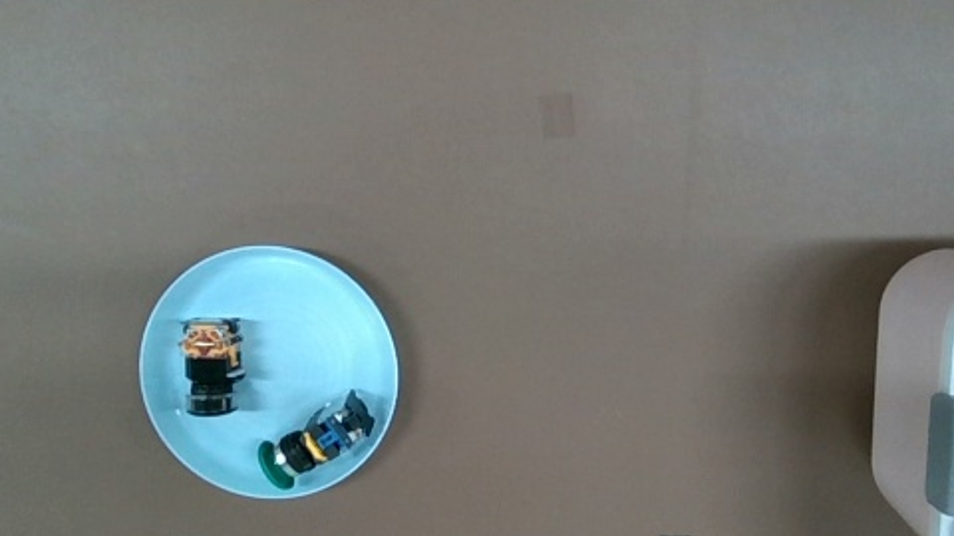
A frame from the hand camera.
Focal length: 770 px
[request] Across, is the blue plate near (287,316) bigger than 90 mm? Reply YES or NO.
[reply] YES
[request] What depth would a depth sensor at the camera report for the switch near (209,362) in millimeters?
[reply] 534 mm
[request] Estimate the camera's range to the blue plate near (287,316). Report lengths in millimeters.
[reply] 558 mm
